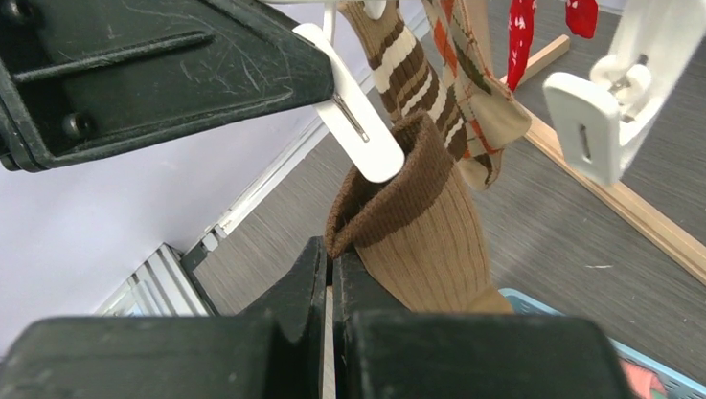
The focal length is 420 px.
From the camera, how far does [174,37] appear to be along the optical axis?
104 mm

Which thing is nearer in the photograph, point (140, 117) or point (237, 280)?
point (140, 117)

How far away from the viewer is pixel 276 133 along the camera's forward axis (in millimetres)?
747

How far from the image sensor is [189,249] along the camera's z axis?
0.734 meters

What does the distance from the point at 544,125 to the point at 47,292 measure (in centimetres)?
77.0

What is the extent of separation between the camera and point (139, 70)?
0.107 meters

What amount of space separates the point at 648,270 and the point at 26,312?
843 millimetres

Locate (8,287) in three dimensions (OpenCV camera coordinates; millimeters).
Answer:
(-506, 130, 583)

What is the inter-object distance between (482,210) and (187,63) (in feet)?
1.563

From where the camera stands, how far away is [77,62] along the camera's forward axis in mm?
100

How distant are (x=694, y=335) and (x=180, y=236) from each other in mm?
720

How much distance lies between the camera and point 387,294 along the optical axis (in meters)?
0.093

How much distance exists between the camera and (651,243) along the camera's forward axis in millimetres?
447

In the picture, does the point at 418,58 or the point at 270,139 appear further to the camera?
the point at 270,139

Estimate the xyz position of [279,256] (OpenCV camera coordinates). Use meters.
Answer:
(-0.110, 0.086, 0.615)

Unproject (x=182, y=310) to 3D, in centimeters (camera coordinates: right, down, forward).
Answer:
(-26.5, 17.3, 63.2)

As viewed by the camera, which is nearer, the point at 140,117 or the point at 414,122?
the point at 140,117

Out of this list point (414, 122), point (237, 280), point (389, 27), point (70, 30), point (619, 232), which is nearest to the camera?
point (70, 30)

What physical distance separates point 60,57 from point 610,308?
1.632 ft

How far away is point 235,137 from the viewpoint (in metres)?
0.698

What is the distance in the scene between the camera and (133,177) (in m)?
0.619

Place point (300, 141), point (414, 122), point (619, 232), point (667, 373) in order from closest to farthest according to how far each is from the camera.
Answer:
point (414, 122)
point (667, 373)
point (619, 232)
point (300, 141)

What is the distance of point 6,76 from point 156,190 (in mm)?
614
